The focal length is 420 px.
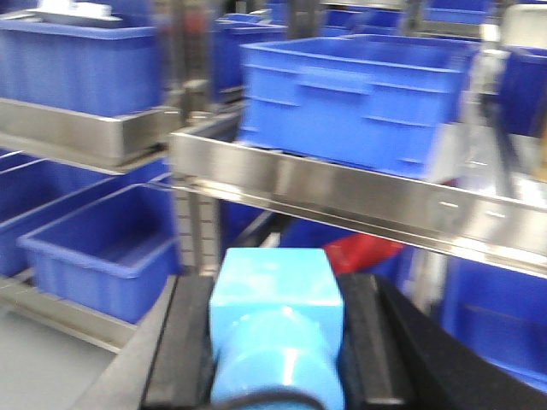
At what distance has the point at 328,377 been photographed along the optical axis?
0.283 feet

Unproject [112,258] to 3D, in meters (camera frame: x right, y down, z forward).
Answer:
(-0.518, 0.222, 1.392)

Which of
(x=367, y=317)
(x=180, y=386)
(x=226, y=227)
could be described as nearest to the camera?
(x=180, y=386)

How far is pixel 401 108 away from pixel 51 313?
106.6 cm

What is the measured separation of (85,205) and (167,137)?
1.846 feet

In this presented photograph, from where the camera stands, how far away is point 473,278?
1075mm

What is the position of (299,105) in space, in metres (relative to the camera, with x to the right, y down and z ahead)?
(0.047, -0.142, 0.704)

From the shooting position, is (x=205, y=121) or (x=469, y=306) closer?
(x=205, y=121)

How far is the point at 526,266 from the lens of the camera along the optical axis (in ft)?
1.974

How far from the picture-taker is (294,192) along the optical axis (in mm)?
667

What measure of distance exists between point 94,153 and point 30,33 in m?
0.245

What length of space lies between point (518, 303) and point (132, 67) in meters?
1.102

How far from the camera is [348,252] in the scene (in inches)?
46.85

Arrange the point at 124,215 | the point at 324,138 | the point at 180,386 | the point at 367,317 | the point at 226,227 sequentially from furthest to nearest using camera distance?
the point at 124,215 → the point at 226,227 → the point at 324,138 → the point at 367,317 → the point at 180,386

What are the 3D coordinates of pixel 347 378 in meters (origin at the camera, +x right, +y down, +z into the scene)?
(0.016, 0.040, 0.090)

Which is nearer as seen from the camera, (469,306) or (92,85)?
(92,85)

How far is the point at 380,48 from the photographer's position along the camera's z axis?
3.034ft

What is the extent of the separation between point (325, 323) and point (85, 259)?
105.0 cm

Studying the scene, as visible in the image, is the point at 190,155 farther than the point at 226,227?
No

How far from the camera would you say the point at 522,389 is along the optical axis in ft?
0.225

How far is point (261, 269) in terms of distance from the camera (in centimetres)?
10.9

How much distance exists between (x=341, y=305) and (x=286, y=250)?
1.05 inches

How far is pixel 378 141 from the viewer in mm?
683
